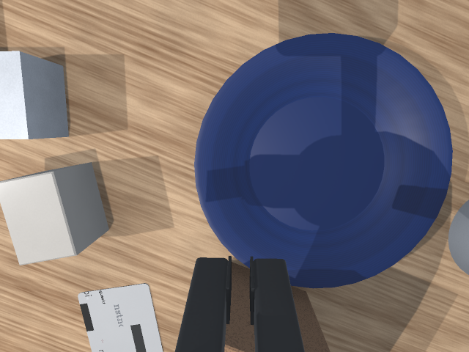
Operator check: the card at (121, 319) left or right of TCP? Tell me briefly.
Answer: For alignment with the card at (121, 319), the direction of travel is left.
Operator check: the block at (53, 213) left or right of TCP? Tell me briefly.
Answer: For alignment with the block at (53, 213), the direction of travel is left.
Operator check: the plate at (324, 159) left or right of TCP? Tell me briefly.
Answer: For alignment with the plate at (324, 159), the direction of travel is right.
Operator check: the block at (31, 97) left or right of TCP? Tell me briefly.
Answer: For alignment with the block at (31, 97), the direction of travel is left.
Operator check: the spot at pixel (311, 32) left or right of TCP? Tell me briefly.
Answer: For alignment with the spot at pixel (311, 32), the direction of travel is right.
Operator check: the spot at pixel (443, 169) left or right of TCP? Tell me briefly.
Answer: For alignment with the spot at pixel (443, 169), the direction of travel is right.
